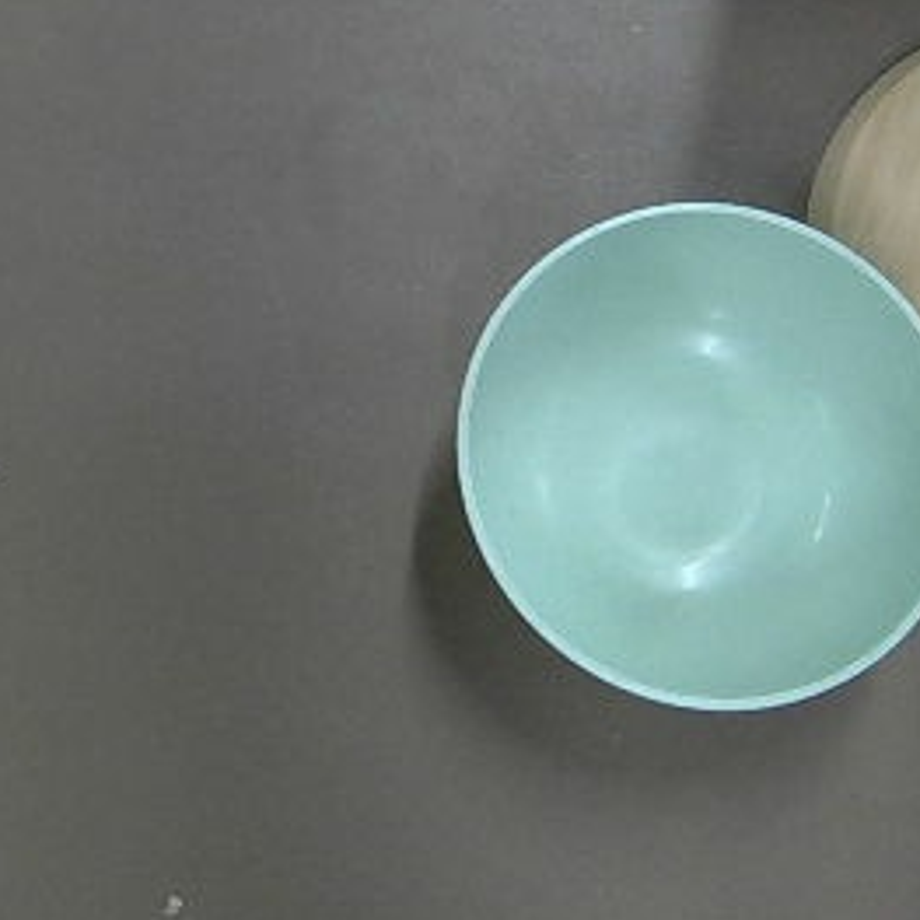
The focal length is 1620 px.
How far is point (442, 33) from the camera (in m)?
0.512
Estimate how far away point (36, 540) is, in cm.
48.0
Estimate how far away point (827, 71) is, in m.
0.506
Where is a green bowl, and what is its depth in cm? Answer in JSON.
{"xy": [711, 421], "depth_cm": 46.9}
